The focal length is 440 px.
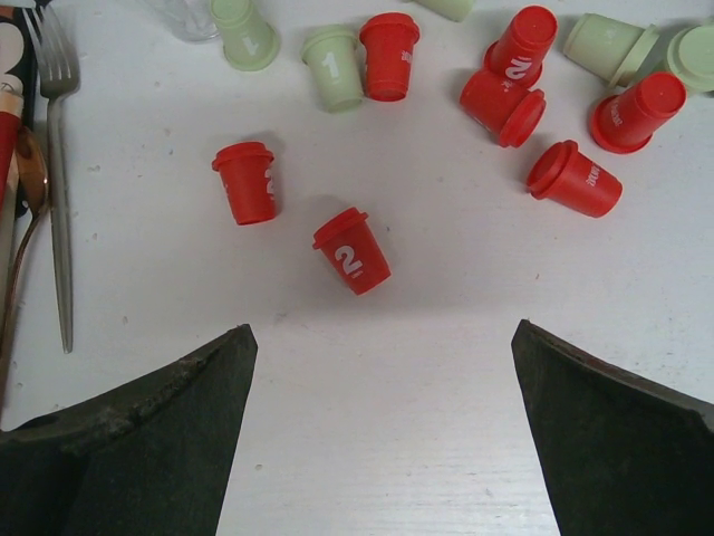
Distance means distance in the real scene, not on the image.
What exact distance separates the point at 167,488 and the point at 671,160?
31.1 cm

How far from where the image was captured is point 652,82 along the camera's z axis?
0.752 feet

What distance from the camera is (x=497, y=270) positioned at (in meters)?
0.26

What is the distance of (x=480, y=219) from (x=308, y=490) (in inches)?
7.51

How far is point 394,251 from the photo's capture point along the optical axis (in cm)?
26.8

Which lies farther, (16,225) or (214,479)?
(16,225)

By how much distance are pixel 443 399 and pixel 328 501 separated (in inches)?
3.52

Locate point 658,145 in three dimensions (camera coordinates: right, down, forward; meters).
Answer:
(0.185, -0.076, 0.266)

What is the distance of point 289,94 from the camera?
0.28 meters

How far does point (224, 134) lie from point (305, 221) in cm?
8.0

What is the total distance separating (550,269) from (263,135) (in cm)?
19.7

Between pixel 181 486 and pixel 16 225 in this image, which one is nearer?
pixel 181 486

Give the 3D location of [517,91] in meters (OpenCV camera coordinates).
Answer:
(0.090, -0.101, 0.245)

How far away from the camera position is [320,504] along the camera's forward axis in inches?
9.92

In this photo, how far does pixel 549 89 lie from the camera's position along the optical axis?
10.80 inches

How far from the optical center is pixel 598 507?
0.301 feet

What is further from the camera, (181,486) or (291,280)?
(291,280)

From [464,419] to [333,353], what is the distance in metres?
0.09

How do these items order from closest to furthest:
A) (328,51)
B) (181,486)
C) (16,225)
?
(181,486)
(328,51)
(16,225)

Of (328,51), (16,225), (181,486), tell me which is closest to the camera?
(181,486)

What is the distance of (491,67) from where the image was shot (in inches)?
10.49

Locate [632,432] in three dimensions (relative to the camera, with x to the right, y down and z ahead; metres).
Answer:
(0.052, 0.031, 0.081)

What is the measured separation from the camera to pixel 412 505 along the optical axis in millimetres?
249
